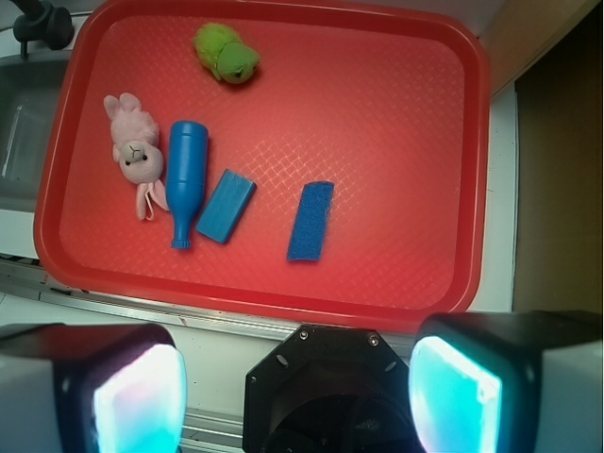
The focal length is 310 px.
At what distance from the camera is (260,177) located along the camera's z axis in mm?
292

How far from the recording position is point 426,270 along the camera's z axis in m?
0.28

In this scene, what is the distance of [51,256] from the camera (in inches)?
11.14

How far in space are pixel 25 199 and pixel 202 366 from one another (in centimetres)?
25.8

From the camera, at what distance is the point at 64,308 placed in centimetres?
29.5

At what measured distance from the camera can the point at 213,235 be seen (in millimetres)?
279

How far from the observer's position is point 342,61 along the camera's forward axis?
302 millimetres

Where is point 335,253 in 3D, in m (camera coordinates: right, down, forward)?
(0.044, 0.020, 0.283)

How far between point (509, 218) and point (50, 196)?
0.44m

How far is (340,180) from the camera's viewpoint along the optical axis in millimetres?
290

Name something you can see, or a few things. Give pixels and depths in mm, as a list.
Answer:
- bottle (187, 179): 272 mm

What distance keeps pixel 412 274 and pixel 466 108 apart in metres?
0.17

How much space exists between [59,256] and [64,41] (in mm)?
244

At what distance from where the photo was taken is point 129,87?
305 millimetres

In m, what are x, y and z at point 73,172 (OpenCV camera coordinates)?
(-0.213, -0.059, 0.299)
